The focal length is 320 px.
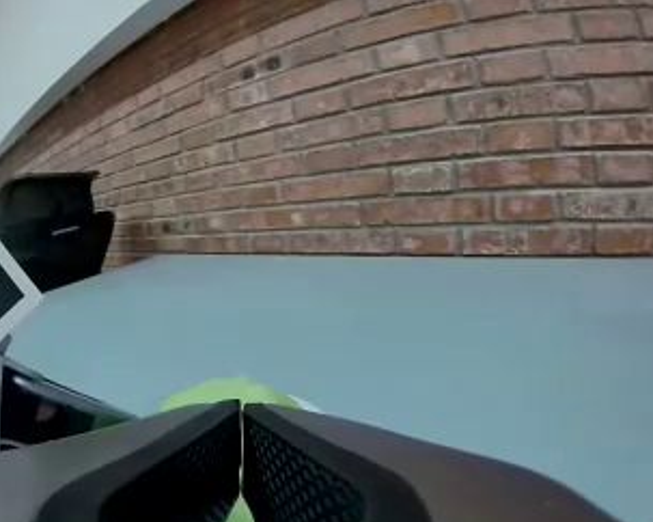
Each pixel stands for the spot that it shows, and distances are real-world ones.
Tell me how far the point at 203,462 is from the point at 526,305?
42.7 cm

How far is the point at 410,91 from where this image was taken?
0.560 metres

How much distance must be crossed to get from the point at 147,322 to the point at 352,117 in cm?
52.6

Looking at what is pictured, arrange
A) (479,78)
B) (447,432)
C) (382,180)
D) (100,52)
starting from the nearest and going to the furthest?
(447,432), (479,78), (382,180), (100,52)

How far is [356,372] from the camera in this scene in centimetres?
31.2

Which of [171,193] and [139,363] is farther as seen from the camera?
[171,193]

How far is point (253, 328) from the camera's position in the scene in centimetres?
41.2

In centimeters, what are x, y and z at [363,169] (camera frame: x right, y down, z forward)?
(7.5, -17.8, 63.4)

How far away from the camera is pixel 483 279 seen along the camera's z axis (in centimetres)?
49.7

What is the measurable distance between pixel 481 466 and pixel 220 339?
1.172 ft

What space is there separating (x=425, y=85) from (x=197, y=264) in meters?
0.636

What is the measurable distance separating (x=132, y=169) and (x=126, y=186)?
0.077 metres

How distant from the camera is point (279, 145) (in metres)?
0.688

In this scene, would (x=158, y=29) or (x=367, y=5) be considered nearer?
(x=367, y=5)

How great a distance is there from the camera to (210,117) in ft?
2.411

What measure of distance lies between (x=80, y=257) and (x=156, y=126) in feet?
1.540

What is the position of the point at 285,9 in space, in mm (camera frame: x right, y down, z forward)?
(-62, -539, 588)

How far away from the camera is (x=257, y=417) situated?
96 mm

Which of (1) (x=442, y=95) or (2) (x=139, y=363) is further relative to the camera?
(1) (x=442, y=95)

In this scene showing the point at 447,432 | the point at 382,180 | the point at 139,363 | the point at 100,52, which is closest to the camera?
the point at 447,432

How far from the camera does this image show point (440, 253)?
619 millimetres

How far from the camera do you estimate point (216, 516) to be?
0.087 metres

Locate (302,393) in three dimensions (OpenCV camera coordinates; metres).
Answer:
(-0.018, 0.119, 0.283)
